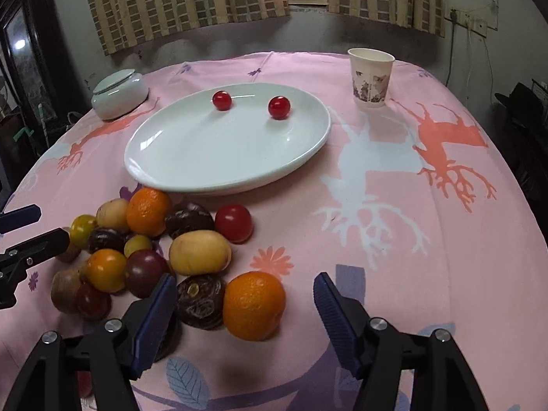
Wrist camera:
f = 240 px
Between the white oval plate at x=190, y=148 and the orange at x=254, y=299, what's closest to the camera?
The orange sits closer.
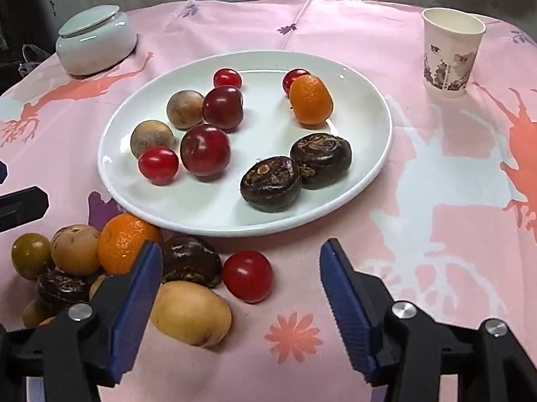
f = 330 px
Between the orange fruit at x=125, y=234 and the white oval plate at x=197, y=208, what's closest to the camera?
The orange fruit sits closer.
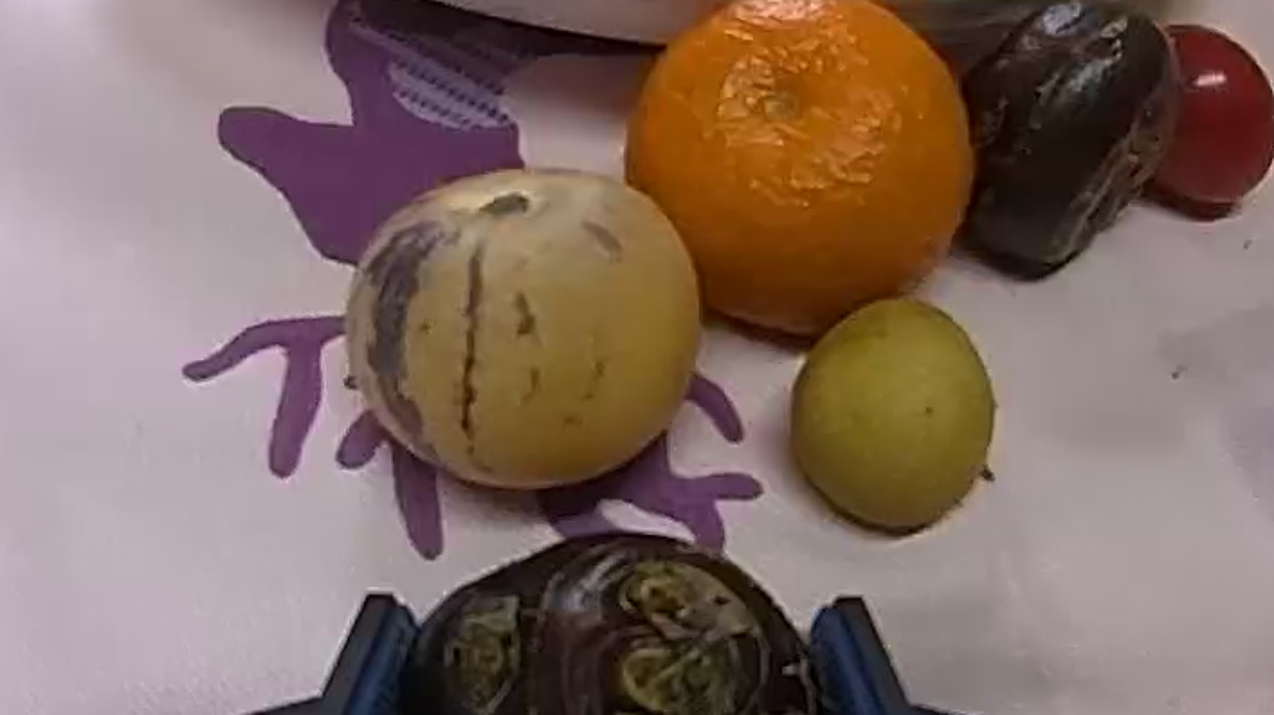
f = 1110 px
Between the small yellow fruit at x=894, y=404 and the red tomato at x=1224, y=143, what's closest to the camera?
The small yellow fruit sits closer.
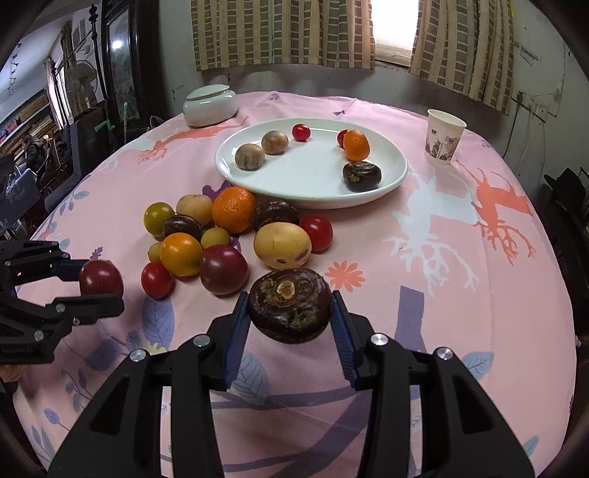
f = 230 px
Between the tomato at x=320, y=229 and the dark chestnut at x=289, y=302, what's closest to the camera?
The dark chestnut sits closer.
